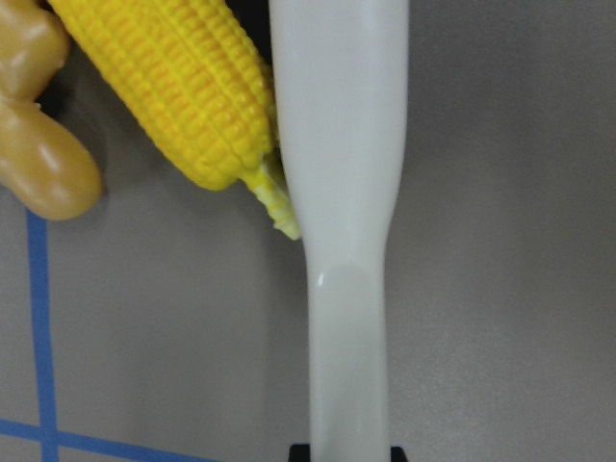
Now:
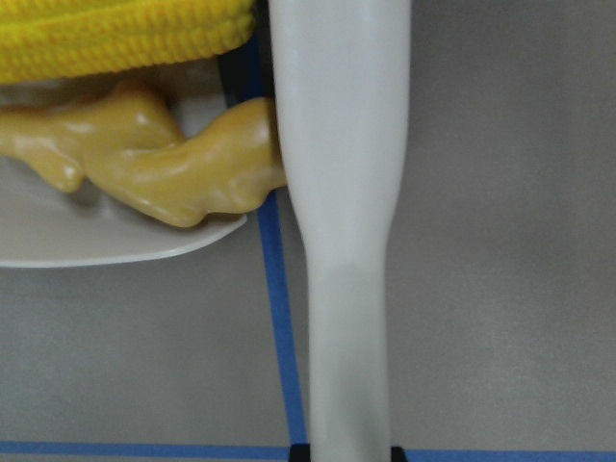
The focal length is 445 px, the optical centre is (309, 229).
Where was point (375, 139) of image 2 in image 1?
moved
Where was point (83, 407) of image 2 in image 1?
out of view
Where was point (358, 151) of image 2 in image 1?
moved
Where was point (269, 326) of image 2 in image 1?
out of view
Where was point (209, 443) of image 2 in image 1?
out of view
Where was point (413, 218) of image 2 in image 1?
[126, 199]
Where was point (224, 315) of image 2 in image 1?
out of view
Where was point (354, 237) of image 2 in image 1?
moved
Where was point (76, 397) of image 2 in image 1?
out of view
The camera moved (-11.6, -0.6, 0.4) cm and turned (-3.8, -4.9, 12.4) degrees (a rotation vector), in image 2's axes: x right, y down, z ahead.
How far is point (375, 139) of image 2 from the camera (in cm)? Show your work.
In image 1: it moved, so can't triangulate
Depth ≈ 12.0 cm
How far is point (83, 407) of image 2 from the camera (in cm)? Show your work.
In image 1: out of view, so can't triangulate
Depth ≈ 27.3 cm
